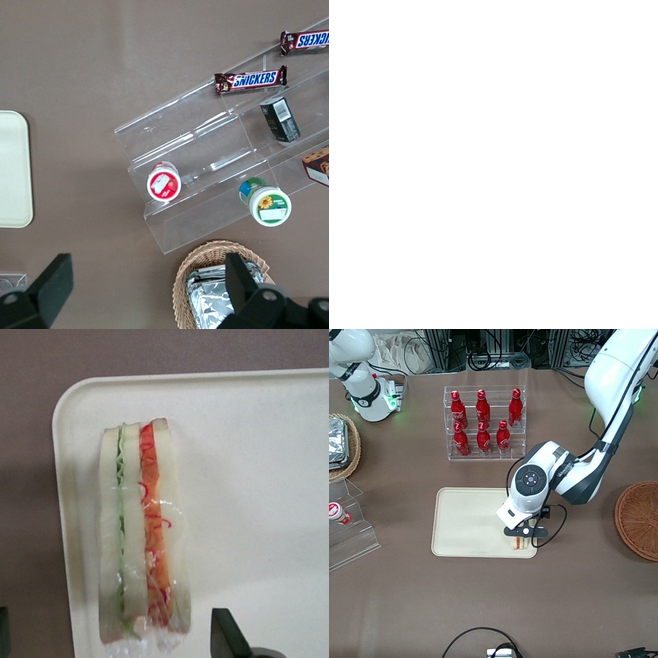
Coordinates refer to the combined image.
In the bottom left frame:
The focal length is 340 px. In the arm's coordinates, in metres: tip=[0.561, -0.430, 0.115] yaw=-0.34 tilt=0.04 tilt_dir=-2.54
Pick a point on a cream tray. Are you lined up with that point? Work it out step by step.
Cream tray: pixel (296, 507)
Going straight down, the gripper lands at: (116, 597)
Error right in the image ≈ 0.133 m
Error up in the image ≈ 0.026 m
Image right, in the arm's axes = (cos(yaw), sin(yaw)) = (cos(-0.34), sin(-0.34)) = (0.943, -0.333)
Image up, in the arm's axes = (-sin(yaw), cos(yaw)) = (0.333, 0.943)
Move = error right · image right + error up · image up = 0.133 · (0.943, -0.333) + 0.026 · (0.333, 0.943) = (0.134, -0.020) m
New position = tip + move = (0.561, -0.430) + (0.134, -0.020) = (0.695, -0.450) m
Length of the move = √(0.134² + (-0.020)²) = 0.135 m
Lined up (within 0.02 m)? 0.135 ≥ 0.02, so no
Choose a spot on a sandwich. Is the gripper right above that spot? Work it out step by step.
Sandwich: pixel (142, 534)
Going straight down, the gripper lands at: (116, 597)
Error right in the image ≈ 0.014 m
Error up in the image ≈ 0.027 m
Image right, in the arm's axes = (cos(yaw), sin(yaw)) = (cos(-0.34), sin(-0.34)) = (0.943, -0.333)
Image up, in the arm's axes = (-sin(yaw), cos(yaw)) = (0.333, 0.943)
Move = error right · image right + error up · image up = 0.014 · (0.943, -0.333) + 0.027 · (0.333, 0.943) = (0.022, 0.021) m
New position = tip + move = (0.561, -0.430) + (0.022, 0.021) = (0.583, -0.409) m
Length of the move = √(0.022² + 0.021²) = 0.030 m
Lined up (within 0.02 m)? 0.030 ≥ 0.02, so no
